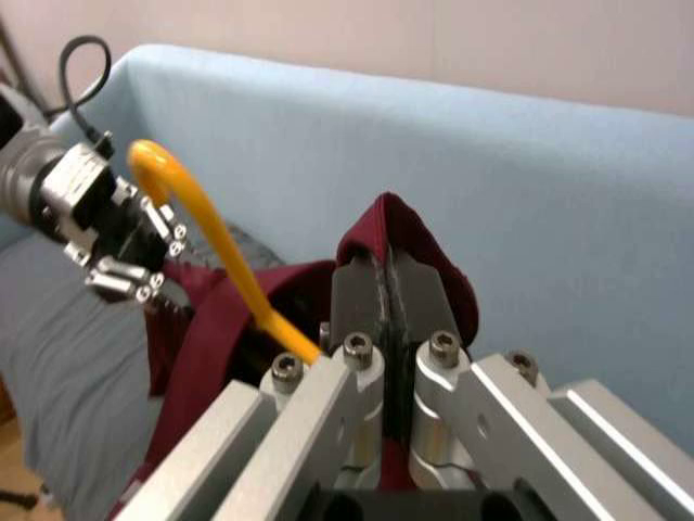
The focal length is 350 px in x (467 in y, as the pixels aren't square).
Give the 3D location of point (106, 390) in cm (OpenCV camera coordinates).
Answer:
(-46.9, 18.9, 69.2)

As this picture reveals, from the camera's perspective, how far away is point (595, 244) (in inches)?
18.00

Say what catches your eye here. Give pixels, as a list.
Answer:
- yellow hanger (215, 242)

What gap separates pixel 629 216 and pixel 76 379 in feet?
3.225

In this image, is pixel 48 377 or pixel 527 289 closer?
pixel 527 289

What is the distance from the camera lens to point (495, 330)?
604 mm

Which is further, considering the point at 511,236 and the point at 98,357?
the point at 98,357

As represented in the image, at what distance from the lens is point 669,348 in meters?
0.433

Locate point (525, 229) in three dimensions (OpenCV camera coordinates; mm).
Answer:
(266, -36, 514)

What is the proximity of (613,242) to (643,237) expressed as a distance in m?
0.030

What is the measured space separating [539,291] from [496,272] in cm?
6.6

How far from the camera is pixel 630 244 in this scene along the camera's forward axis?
43.2 centimetres

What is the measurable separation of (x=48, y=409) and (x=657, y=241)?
3.442 feet

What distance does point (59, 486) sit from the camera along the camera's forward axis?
62.6 centimetres

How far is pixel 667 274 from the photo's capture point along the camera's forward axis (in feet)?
1.359

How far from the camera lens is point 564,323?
0.517 m

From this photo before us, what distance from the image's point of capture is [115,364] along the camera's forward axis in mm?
730
